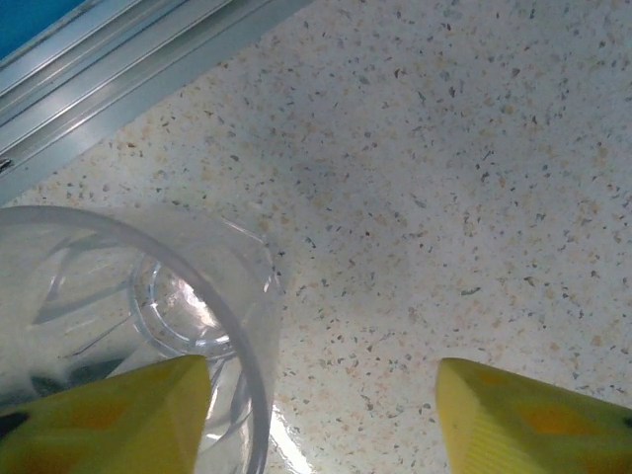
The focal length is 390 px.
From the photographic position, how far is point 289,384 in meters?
0.168

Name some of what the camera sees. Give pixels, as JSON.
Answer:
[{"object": "loose clear cup", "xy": [168, 306]}]

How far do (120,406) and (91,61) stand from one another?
0.151 m

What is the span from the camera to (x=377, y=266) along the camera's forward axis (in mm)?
159

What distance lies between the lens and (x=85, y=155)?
0.161 m

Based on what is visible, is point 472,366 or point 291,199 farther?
point 291,199

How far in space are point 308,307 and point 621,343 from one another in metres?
0.131

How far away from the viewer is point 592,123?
0.147m

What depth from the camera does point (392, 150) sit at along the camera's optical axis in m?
0.152

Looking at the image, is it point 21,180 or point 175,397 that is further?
point 21,180

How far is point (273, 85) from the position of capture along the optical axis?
15.1 centimetres

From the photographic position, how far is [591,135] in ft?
0.485

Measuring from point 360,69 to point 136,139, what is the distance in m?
0.095

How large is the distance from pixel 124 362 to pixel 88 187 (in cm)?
7.8

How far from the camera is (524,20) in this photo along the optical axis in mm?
143

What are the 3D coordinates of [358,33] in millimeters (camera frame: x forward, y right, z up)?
(147, 17, 78)

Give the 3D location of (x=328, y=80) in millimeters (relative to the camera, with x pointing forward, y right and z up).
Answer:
(150, 5, 61)

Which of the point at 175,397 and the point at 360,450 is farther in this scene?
the point at 360,450
